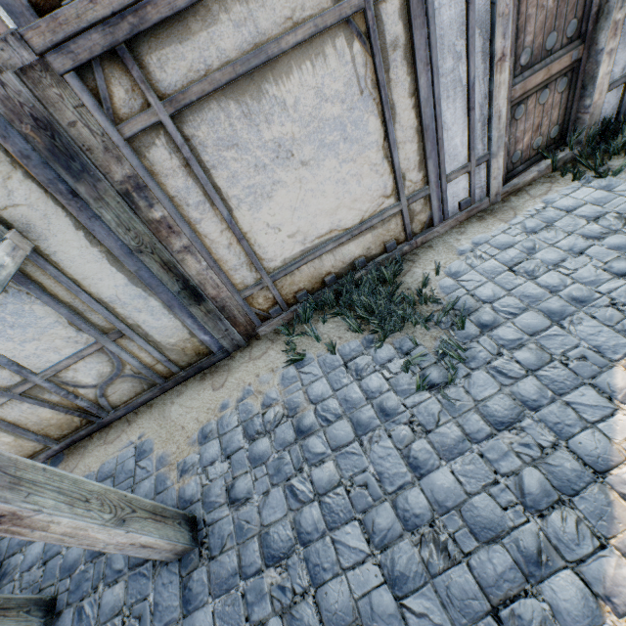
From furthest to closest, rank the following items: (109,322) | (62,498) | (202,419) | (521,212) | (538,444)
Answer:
(521,212) → (202,419) → (109,322) → (538,444) → (62,498)

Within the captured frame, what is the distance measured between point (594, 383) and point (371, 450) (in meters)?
1.75

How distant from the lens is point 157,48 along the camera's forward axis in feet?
7.07

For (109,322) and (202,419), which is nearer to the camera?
(109,322)

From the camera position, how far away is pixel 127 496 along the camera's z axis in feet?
7.22

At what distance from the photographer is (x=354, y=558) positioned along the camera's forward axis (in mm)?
2166

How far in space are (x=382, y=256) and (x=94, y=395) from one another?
12.5 feet

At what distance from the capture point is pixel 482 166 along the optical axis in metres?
3.69

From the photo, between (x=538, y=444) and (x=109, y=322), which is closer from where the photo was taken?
(x=538, y=444)

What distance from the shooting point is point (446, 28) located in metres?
2.71

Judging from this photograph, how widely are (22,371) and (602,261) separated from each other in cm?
572

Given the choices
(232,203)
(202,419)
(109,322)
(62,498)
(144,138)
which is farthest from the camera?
(202,419)

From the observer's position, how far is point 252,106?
8.34ft

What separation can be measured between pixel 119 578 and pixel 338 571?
1.94 meters

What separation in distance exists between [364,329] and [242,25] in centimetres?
273

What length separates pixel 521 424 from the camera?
2.33m

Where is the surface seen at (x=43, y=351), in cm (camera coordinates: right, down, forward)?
(-267, 38, 310)

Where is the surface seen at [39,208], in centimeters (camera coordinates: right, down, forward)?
(-211, -81, 242)

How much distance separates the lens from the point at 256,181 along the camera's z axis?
290 cm

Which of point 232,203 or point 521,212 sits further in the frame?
point 521,212

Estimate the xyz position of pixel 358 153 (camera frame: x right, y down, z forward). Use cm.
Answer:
(45, -157, 307)

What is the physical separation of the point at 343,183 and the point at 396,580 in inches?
129

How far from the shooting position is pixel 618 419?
215cm
